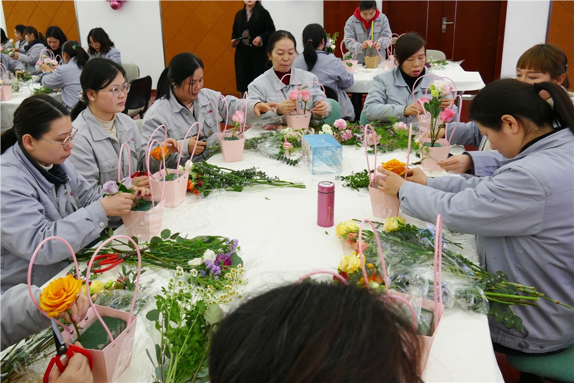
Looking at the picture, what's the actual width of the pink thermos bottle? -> 0.06 meters
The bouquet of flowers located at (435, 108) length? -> 0.29 meters
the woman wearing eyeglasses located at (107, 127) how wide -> 0.43 meters
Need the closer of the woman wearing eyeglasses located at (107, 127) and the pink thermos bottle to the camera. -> the pink thermos bottle
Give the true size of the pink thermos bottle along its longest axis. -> 0.17 meters
